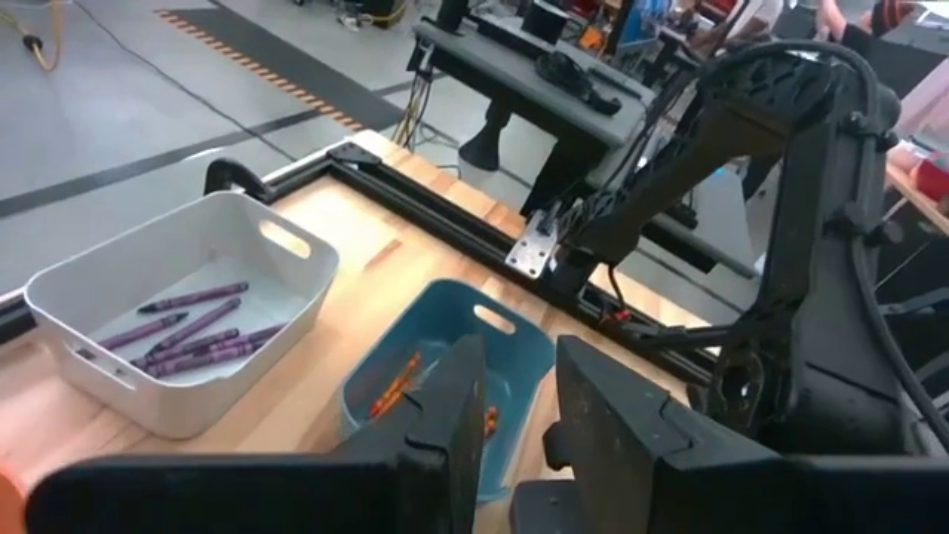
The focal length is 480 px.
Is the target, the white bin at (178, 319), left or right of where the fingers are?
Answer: Left.
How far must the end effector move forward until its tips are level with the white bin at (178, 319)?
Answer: ~28.0 centimetres.
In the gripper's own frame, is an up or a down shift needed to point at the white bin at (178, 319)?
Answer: Down.
